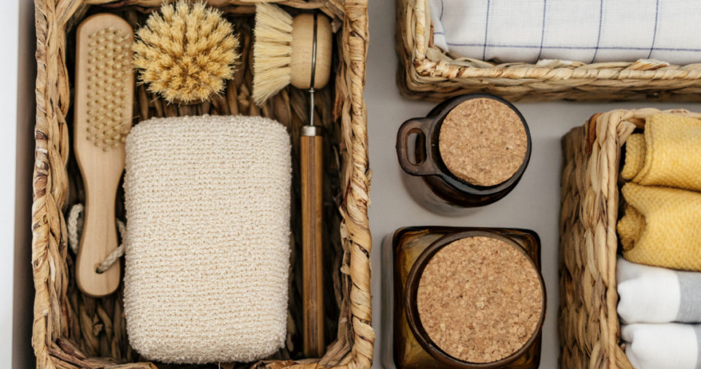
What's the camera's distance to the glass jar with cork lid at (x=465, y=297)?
19.5 in
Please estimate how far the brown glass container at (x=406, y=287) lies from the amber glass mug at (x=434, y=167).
3.0 in
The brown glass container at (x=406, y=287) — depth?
19.8 in
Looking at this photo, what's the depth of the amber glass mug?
20.2 in
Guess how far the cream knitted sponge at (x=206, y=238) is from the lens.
21.0 in
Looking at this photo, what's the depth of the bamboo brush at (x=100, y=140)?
22.1 in
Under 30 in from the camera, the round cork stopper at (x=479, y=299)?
yes
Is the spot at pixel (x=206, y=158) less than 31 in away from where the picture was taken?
yes
